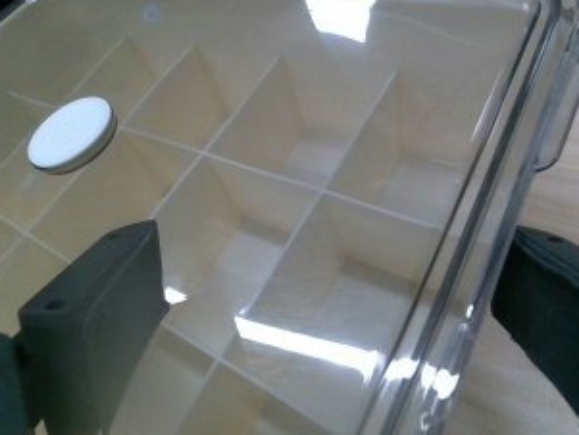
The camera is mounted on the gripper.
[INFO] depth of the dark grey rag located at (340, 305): Not in this picture
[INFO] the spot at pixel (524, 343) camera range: 86 millimetres
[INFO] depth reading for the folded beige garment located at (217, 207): Not in view
